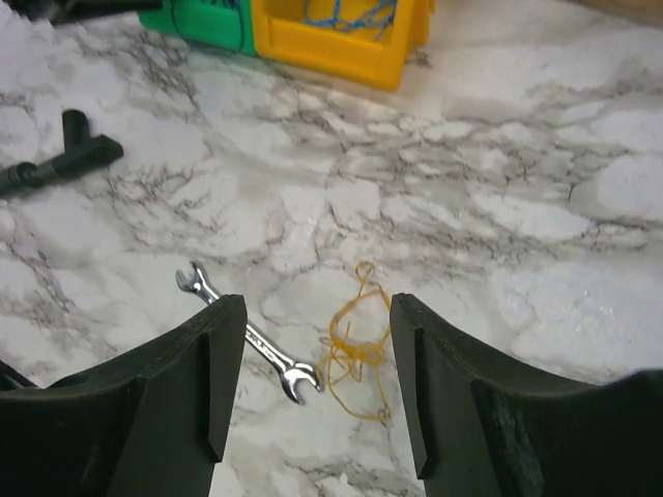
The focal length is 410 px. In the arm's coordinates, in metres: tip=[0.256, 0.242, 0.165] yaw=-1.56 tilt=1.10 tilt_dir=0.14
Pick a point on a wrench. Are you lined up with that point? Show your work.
Wrench: at (291, 370)
Spot straight below the gripper: (378, 320)
Gap right in the image ≈ -0.065 m
Gap up in the image ≈ -0.035 m
Image right, in the arm's axes = (cos(yaw), sin(yaw)) = (cos(-1.56), sin(-1.56)) = (0.011, -1.000)
Image up, in the arm's axes = (-sin(yaw), cos(yaw)) = (1.000, 0.011)
Move = gap right × image right + gap up × image up = -0.065 × (0.011, -1.000) + (-0.035) × (1.000, 0.011) = (-0.036, 0.065) m
New position = tip + move = (0.256, 0.242) + (-0.036, 0.065) = (0.220, 0.307) m
Distance to move = √((-0.036)² + 0.065²) = 0.074 m
Lined up (within 0.02 m)? 0.074 ≥ 0.02, so no
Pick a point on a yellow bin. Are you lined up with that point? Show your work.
Yellow bin: at (365, 59)
Spot straight below the gripper: (378, 320)
Gap right in the image ≈ 0.004 m
Gap up in the image ≈ 0.177 m
Image right, in the arm's axes = (cos(yaw), sin(yaw)) = (cos(-1.56), sin(-1.56)) = (0.011, -1.000)
Image up, in the arm's axes = (-sin(yaw), cos(yaw)) = (1.000, 0.011)
Move = gap right × image right + gap up × image up = 0.004 × (0.011, -1.000) + 0.177 × (1.000, 0.011) = (0.177, -0.002) m
New position = tip + move = (0.256, 0.242) + (0.177, -0.002) = (0.433, 0.240) m
Distance to move = √(0.177² + (-0.002)²) = 0.177 m
Lined up (within 0.02 m)? 0.177 ≥ 0.02, so no
